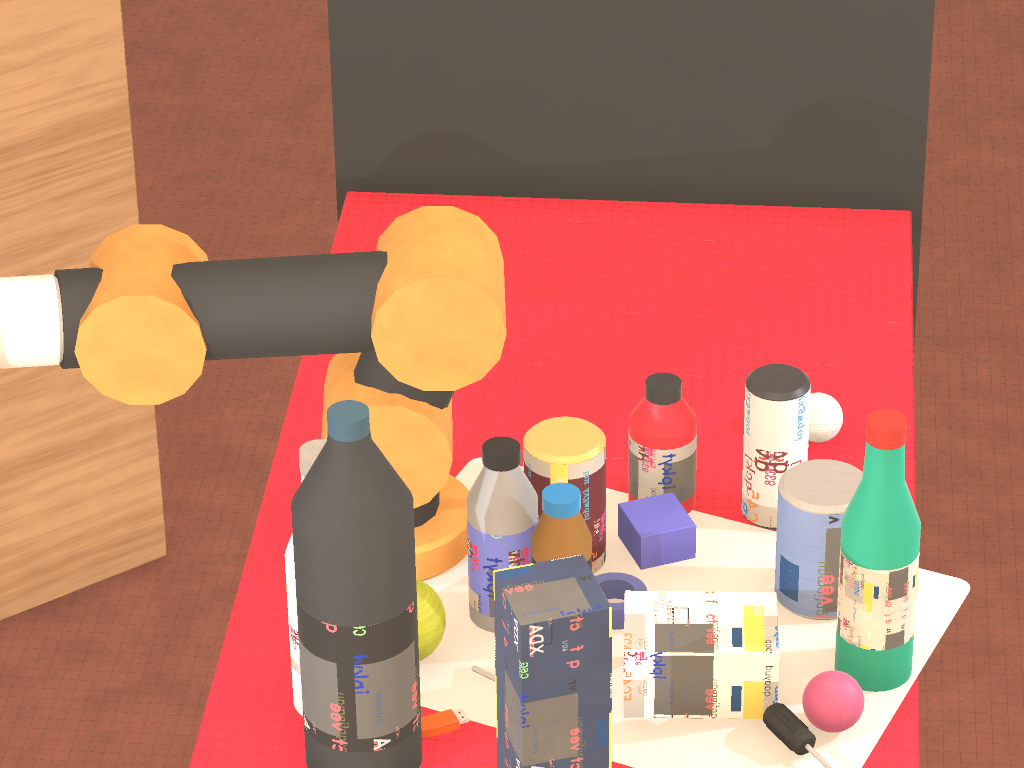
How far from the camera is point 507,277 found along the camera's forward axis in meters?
3.13

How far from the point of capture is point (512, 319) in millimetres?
3066

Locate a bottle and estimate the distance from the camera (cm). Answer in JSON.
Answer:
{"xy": [497, 523], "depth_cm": 260.6}

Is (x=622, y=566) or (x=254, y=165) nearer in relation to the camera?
(x=622, y=566)

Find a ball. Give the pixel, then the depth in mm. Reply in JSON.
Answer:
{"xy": [833, 701], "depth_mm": 2523}

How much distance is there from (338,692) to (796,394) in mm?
491

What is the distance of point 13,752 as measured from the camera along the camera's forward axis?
4033mm

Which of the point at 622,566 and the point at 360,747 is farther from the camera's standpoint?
the point at 622,566

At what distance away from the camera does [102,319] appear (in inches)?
104.63

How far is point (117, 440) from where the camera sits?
4235mm

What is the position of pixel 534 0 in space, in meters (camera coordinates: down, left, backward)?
(-0.359, -0.021, -3.142)

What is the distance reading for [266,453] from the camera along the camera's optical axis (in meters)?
4.57

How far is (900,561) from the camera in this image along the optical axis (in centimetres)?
253.1

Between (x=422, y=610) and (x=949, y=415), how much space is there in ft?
7.04

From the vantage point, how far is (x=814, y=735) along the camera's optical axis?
2.52 metres

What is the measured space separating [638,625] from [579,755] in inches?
7.55

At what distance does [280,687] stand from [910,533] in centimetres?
50.2

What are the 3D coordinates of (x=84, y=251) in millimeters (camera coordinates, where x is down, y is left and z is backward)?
(-161, 518, -4073)

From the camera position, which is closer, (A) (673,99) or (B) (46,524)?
(A) (673,99)
